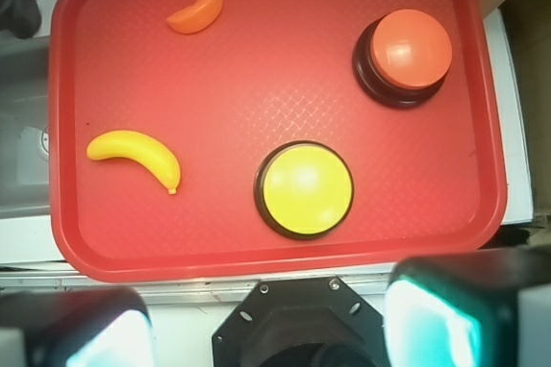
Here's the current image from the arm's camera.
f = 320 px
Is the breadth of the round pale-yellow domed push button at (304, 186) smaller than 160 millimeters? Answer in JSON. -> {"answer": true}
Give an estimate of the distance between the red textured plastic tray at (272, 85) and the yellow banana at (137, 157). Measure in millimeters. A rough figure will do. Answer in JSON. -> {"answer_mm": 139}
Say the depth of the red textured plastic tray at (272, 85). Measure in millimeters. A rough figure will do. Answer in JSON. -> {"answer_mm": 296}
